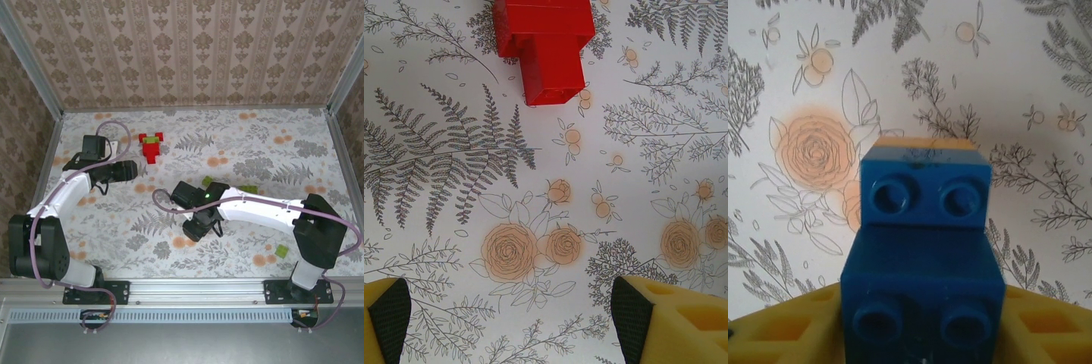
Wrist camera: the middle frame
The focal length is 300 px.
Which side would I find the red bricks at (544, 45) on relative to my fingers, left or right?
Right
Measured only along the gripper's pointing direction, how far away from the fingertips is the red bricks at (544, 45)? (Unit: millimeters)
146 mm
